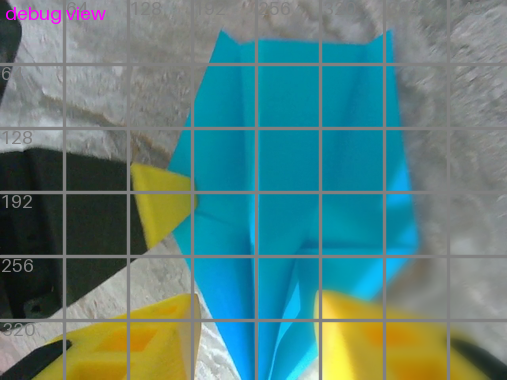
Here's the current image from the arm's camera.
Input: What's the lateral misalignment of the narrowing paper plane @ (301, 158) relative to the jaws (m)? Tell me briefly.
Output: 0.02 m to the right.
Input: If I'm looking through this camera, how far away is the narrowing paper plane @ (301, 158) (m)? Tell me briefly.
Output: About 0.15 m.
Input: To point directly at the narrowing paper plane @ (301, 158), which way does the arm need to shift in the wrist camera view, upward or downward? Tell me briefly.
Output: Up, in its own frame.
